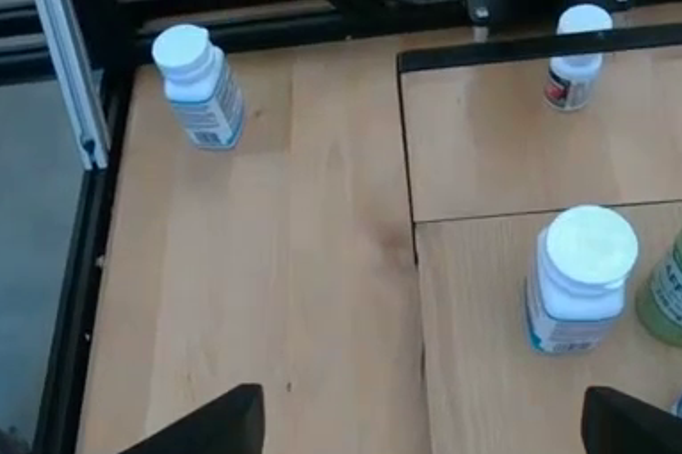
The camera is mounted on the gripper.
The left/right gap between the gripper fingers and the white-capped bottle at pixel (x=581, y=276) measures 0.08 metres right.
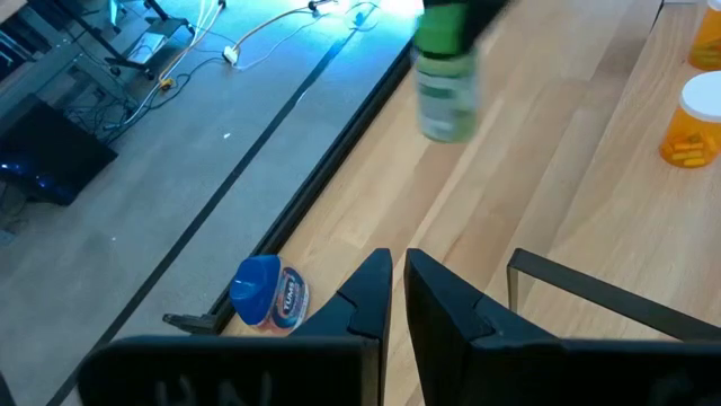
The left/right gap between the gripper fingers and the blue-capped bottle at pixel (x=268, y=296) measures 0.10 metres left.
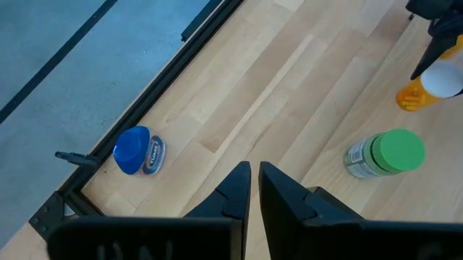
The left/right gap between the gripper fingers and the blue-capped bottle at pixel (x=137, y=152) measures 0.14 metres left.
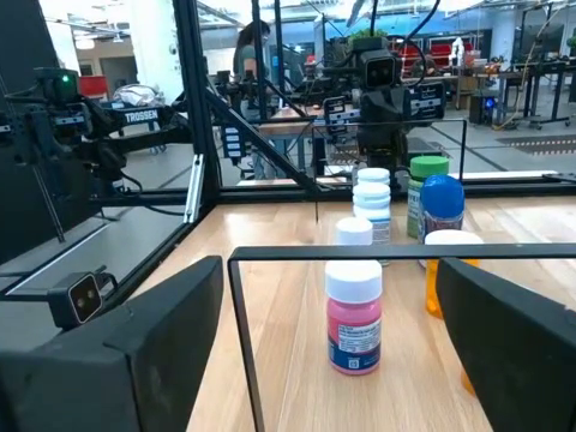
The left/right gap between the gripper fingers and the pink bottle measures 0.03 metres right.
